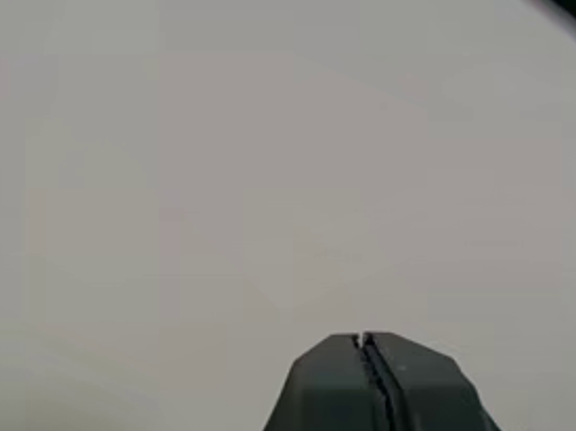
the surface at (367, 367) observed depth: 8 cm
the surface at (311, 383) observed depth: 8 cm
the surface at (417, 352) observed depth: 8 cm
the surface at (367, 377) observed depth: 8 cm
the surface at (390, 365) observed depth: 8 cm
